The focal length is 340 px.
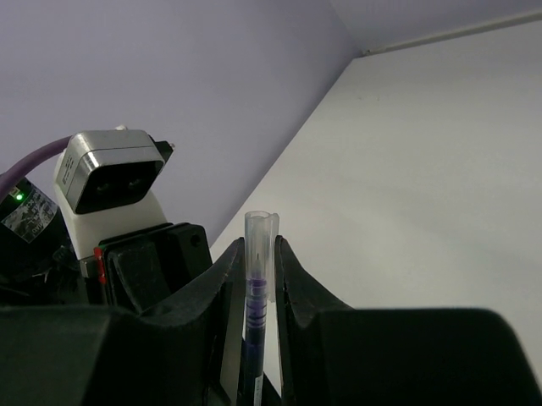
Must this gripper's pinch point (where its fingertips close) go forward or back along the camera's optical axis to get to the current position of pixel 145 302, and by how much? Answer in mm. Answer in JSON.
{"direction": "forward", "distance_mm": 19}

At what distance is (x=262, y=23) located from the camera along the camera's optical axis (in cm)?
67.5

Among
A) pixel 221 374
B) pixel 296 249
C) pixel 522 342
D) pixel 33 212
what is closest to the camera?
pixel 221 374

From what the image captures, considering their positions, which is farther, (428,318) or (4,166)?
(4,166)

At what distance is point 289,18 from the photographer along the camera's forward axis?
69.8cm

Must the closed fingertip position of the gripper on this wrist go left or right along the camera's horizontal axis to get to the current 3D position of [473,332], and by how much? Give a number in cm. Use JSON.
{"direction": "right", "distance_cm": 2.5}

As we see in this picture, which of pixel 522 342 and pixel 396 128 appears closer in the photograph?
pixel 522 342

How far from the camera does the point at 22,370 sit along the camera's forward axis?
0.031m

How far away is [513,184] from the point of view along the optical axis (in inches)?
13.40

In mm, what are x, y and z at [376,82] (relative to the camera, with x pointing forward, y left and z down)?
(630, -196, -233)

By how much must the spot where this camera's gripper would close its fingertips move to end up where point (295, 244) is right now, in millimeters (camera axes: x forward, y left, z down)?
(367, -41, 41)

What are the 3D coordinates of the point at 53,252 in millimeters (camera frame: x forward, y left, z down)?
(217, 143, 31)

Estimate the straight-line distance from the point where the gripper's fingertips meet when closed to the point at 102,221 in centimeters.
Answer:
9.3

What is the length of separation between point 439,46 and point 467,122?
8.41 inches

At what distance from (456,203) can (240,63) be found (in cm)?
49.6

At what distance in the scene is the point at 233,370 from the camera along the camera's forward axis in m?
0.095

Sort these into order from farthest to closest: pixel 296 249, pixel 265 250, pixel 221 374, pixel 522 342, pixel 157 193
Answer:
pixel 157 193, pixel 296 249, pixel 522 342, pixel 265 250, pixel 221 374

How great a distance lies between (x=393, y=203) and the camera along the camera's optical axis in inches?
17.11

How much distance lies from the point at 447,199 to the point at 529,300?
0.139 m

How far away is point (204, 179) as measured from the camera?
70.0 cm

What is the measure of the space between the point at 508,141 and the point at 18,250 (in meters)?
0.466

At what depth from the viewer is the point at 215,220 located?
28.93 inches

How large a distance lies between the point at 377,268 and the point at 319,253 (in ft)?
0.320

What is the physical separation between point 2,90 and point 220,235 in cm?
43.3

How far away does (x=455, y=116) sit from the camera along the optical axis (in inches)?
17.60

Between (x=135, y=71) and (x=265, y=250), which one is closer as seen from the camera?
(x=265, y=250)

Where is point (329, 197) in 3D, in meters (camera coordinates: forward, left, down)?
(0.529, -0.090, -0.012)
